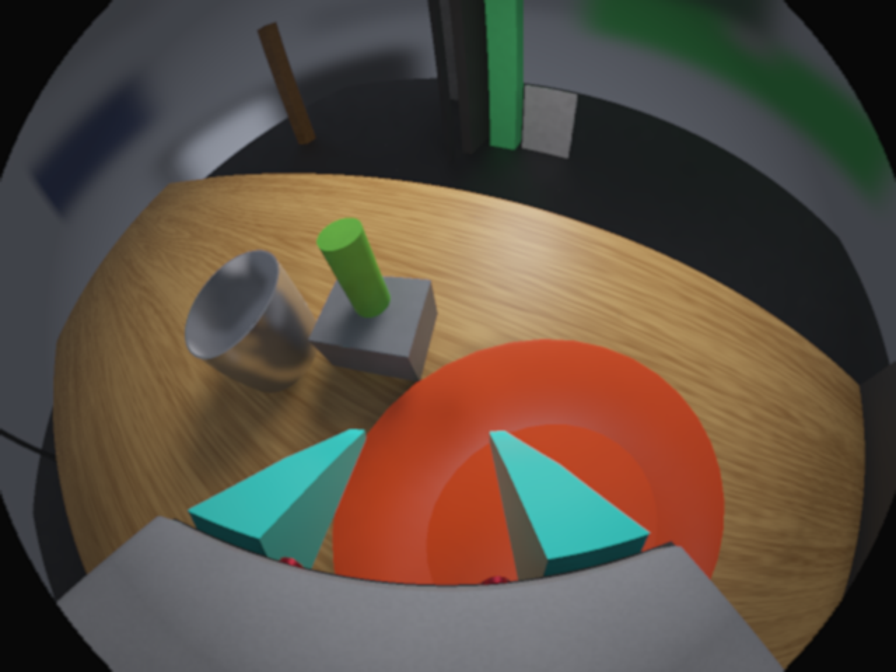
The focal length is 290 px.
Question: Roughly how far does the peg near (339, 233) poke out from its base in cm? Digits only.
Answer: 5.8

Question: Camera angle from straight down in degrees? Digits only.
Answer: 30

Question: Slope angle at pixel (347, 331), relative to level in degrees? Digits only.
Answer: 0

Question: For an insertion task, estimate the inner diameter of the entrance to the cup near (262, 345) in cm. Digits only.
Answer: 8.4

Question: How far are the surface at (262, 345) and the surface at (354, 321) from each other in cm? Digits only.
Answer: 6.0

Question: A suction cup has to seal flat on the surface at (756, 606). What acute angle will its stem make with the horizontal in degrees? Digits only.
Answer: 90

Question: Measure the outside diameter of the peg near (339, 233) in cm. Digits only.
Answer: 2.4

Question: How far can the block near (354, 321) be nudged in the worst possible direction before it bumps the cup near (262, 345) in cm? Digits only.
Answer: 1.4

